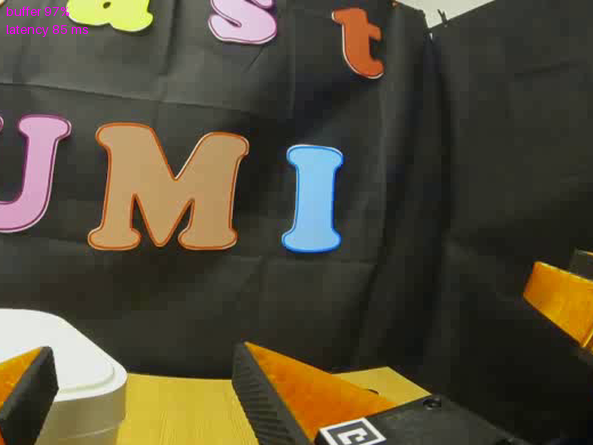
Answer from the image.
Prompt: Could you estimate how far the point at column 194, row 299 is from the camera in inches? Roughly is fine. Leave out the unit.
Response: 30

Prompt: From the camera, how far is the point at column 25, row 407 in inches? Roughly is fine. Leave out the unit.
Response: 3

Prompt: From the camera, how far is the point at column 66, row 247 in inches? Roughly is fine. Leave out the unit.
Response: 25

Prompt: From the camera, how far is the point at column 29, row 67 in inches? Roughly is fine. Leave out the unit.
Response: 22

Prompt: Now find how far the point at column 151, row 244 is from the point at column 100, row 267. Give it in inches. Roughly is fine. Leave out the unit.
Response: 5

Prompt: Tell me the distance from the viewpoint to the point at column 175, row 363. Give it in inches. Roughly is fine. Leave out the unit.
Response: 30

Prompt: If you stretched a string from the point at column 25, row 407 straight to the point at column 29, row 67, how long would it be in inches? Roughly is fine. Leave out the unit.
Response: 32

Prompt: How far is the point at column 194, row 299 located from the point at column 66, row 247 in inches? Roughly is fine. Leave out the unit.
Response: 12

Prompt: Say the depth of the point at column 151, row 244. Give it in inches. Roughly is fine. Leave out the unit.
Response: 28

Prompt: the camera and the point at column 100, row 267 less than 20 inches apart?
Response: No.

